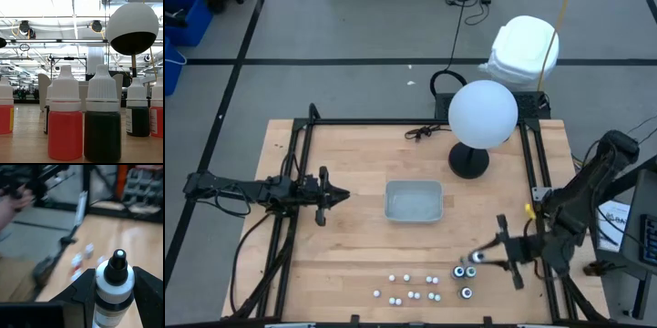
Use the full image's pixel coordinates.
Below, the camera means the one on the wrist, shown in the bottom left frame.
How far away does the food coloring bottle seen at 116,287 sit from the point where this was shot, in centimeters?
The camera is 8.8 cm from the food coloring bottle seen at 116,287.
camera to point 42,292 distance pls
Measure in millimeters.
Point 42,292 sits about 381 mm away.
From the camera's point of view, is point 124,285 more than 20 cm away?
no
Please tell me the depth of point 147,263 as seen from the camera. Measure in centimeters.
Somewhere near 45.0 cm.
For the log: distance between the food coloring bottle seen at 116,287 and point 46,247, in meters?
Estimated: 1.750 m.
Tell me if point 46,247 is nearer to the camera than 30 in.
no
